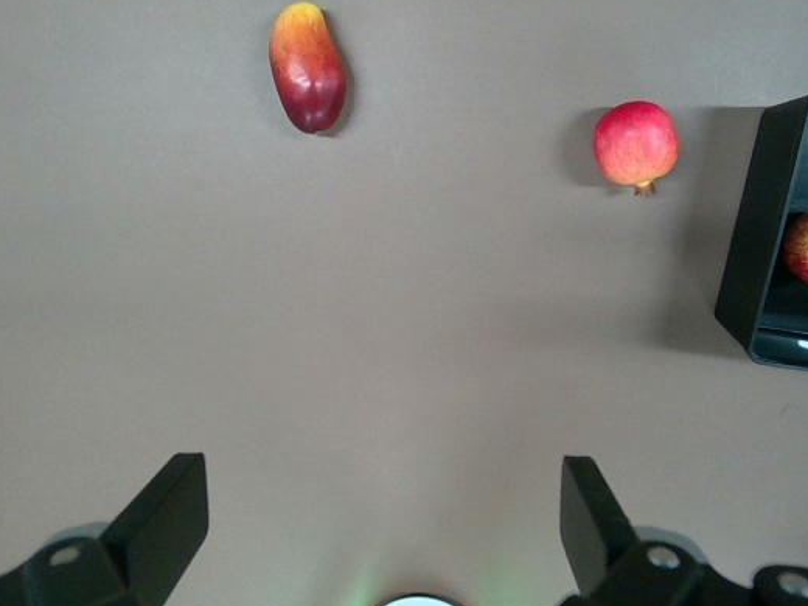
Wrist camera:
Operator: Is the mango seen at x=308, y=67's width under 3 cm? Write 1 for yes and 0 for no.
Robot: 0
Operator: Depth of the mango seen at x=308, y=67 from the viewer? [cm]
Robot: About 55.9 cm.
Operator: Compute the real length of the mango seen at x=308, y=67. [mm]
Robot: My estimate is 115 mm.
